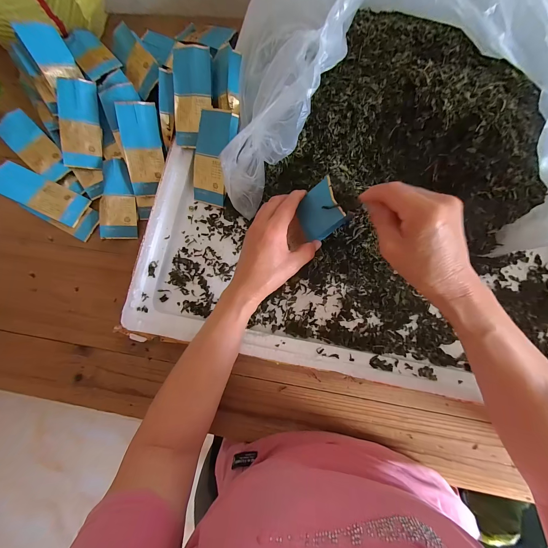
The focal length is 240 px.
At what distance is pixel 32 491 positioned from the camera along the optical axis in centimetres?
106.5

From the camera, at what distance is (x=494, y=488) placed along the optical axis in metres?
0.308

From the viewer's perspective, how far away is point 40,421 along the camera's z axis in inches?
41.65

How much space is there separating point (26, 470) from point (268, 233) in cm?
161.2

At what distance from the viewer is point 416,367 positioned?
0.302 m

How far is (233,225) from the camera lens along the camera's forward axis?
37.6cm

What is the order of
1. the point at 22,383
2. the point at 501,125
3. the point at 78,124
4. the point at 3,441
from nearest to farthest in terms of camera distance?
the point at 501,125 → the point at 78,124 → the point at 22,383 → the point at 3,441

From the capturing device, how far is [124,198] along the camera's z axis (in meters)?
0.384

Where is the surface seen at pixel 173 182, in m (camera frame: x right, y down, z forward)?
(-0.153, -0.140, 0.369)

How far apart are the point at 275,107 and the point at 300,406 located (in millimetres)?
376

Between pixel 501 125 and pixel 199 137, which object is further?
pixel 199 137

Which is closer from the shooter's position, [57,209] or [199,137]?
[199,137]

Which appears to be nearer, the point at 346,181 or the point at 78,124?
the point at 346,181

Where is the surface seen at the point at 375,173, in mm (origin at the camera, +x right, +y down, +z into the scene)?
(147, -146, 350)

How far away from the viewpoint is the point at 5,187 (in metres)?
0.378

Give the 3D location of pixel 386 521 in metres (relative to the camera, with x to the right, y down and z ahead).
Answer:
(0.084, 0.185, 0.181)

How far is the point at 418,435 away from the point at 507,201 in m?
0.325

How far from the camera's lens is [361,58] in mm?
350

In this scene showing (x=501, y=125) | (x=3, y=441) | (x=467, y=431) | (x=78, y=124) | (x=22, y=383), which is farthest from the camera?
(x=3, y=441)

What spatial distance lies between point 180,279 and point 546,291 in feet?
1.668

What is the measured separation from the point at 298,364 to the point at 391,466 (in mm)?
152

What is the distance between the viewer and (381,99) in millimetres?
296

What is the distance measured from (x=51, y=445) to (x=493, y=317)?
1.674 metres
